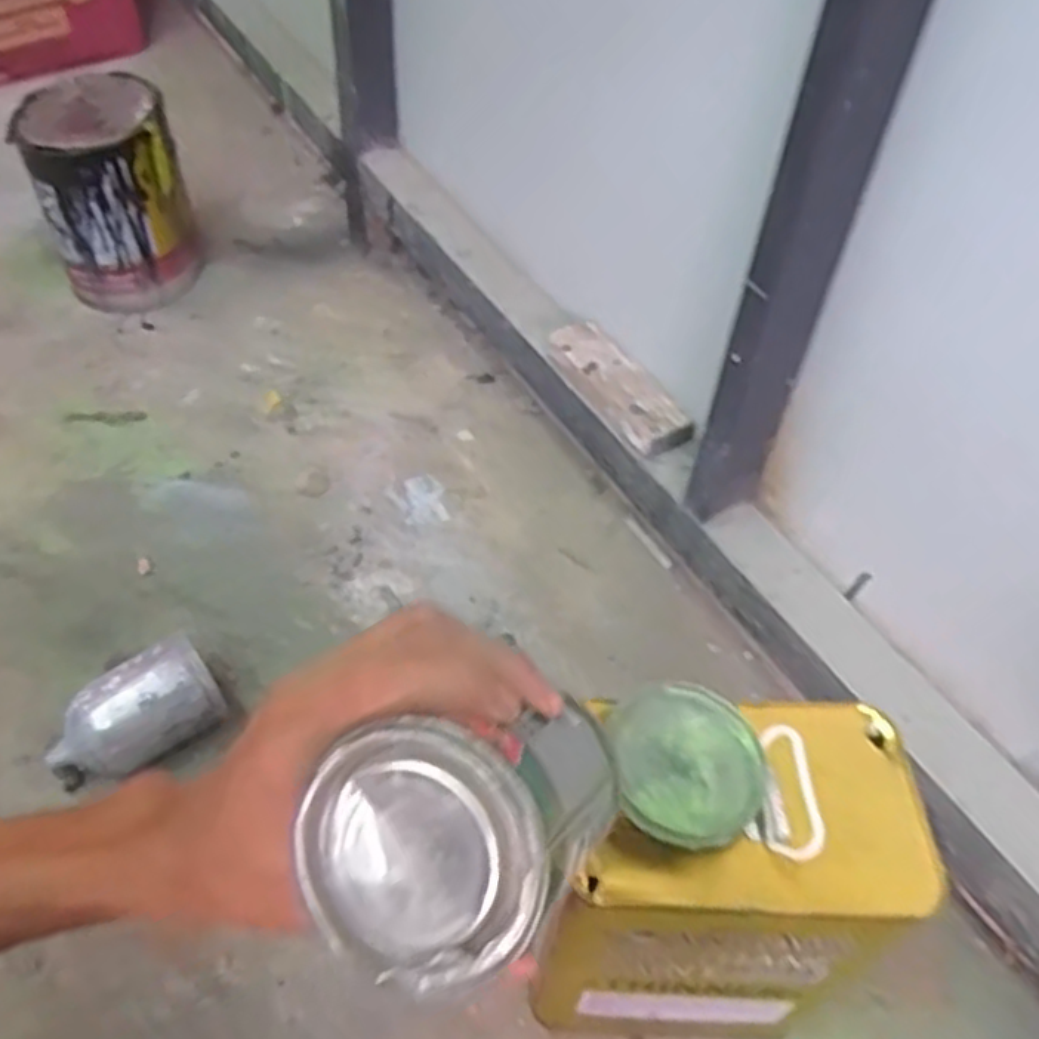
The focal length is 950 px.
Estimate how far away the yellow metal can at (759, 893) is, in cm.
54.1
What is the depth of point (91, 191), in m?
1.02
